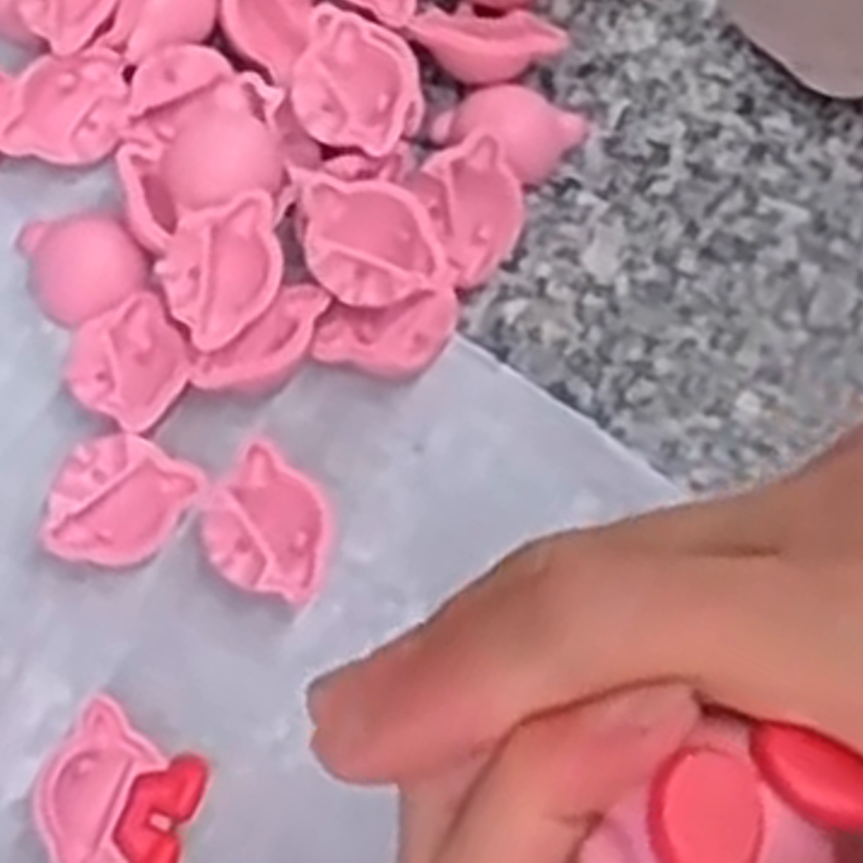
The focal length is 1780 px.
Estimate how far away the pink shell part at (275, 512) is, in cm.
40.7
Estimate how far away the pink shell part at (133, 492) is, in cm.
40.9
